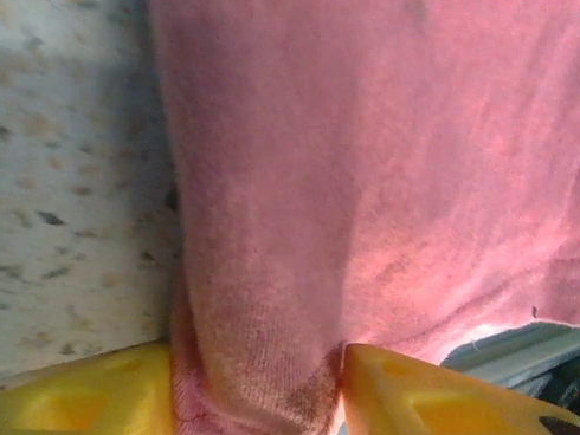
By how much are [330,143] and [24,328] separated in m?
0.057

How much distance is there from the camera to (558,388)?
29.0 cm

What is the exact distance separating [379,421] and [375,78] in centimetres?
5.3

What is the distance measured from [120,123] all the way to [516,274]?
0.403 ft

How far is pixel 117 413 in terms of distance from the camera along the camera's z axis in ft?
0.211

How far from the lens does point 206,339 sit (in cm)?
7.8

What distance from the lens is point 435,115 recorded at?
89 millimetres

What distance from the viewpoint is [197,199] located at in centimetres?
6.6

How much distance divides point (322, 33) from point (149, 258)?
0.148 ft

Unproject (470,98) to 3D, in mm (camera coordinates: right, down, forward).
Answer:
(36, -24, 94)

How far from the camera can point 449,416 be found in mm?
75

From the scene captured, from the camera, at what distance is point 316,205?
0.258 feet

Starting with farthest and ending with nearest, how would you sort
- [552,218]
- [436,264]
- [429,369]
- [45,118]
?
[552,218]
[436,264]
[429,369]
[45,118]

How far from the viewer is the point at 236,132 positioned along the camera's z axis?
0.207 feet

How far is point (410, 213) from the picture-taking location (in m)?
0.096

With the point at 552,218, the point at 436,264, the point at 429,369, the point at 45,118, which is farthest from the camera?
the point at 552,218

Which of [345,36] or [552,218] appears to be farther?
[552,218]

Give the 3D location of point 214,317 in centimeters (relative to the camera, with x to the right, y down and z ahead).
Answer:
(-1.2, 1.6, 7.6)

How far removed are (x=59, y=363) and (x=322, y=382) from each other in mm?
49

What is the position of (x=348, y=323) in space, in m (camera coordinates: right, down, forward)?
(0.012, 0.022, 0.099)

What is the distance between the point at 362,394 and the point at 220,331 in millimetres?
27

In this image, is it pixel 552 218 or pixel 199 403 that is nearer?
pixel 199 403

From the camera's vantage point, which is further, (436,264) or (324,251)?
(436,264)
